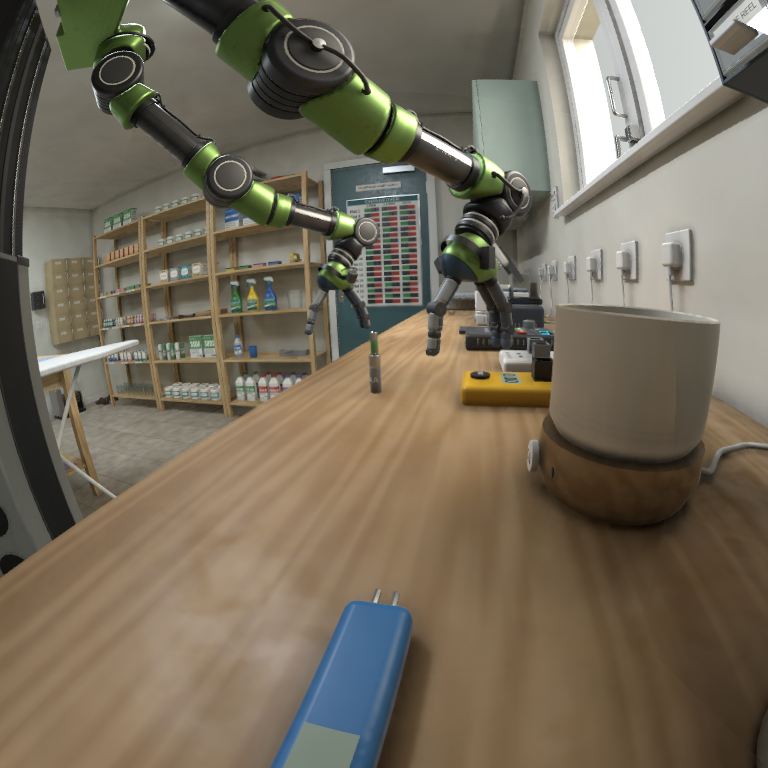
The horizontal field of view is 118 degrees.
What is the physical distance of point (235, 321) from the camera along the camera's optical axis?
124.87 inches

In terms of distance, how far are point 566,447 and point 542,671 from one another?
13.1 centimetres

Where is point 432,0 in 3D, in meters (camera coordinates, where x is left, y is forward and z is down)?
(-0.222, 1.041, -1.758)

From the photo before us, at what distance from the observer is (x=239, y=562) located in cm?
17.1

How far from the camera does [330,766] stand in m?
0.061

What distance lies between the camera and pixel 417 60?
160.3 centimetres

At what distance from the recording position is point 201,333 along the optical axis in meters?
3.339

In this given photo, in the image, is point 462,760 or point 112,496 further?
point 112,496

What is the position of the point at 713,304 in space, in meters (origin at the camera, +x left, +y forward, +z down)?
(-0.471, 0.376, -0.114)

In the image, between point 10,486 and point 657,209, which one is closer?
point 10,486

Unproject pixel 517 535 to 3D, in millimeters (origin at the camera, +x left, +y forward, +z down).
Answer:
(-74, 186, 84)

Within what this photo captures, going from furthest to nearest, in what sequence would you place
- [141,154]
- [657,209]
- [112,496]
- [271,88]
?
[141,154]
[112,496]
[657,209]
[271,88]

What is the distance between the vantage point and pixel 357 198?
2.677 metres

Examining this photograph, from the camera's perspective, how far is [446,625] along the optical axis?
0.132m

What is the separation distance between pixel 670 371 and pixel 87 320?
4890mm

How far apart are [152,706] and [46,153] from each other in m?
3.548

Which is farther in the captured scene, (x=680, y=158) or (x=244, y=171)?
(x=244, y=171)

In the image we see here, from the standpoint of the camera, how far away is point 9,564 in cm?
28.9

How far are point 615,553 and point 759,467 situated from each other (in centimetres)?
20.4

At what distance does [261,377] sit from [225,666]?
9.939 feet

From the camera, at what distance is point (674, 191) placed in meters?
0.431

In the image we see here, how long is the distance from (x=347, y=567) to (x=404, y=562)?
0.029 m

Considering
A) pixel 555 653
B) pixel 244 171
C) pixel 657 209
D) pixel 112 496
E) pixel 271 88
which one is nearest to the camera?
pixel 555 653
